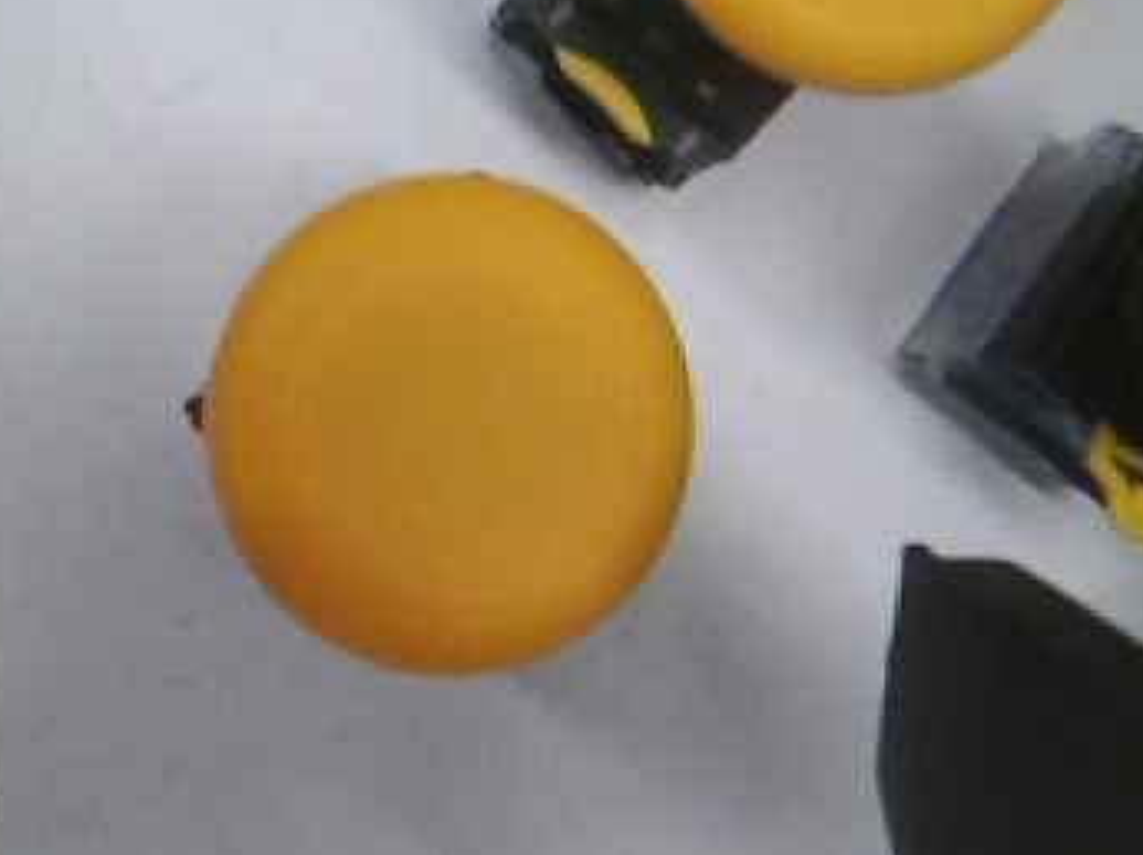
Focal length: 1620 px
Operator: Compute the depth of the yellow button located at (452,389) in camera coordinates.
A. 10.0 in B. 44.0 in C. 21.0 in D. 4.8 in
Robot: D.
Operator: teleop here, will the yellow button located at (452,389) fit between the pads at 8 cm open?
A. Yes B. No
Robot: A.
